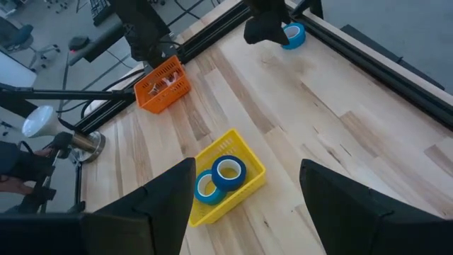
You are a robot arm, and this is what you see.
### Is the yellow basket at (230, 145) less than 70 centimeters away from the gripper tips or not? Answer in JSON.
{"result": true}

